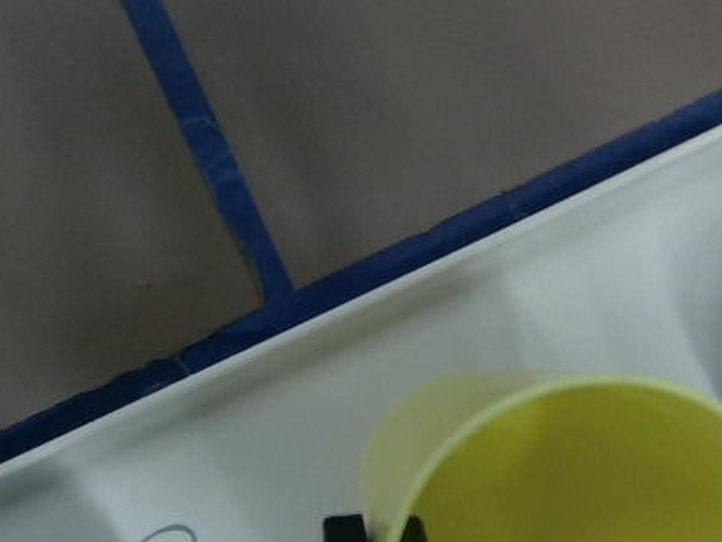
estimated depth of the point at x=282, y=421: 23.3 cm
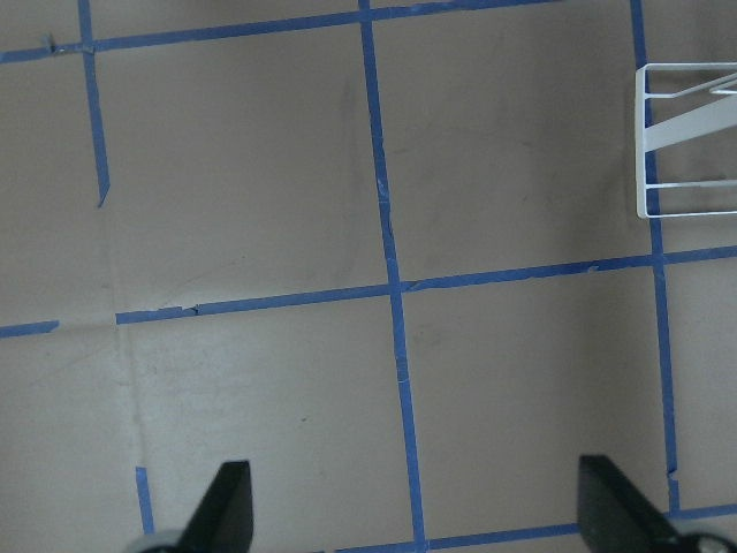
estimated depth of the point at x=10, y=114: 46.6 cm
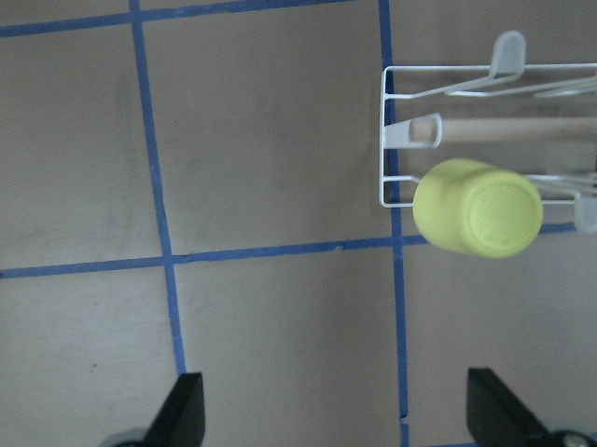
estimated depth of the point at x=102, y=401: 47.5 cm
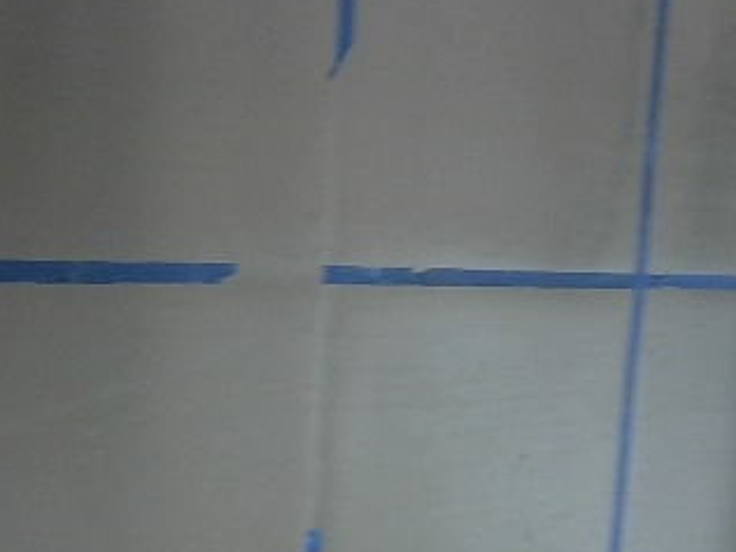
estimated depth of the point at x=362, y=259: 59.4 cm
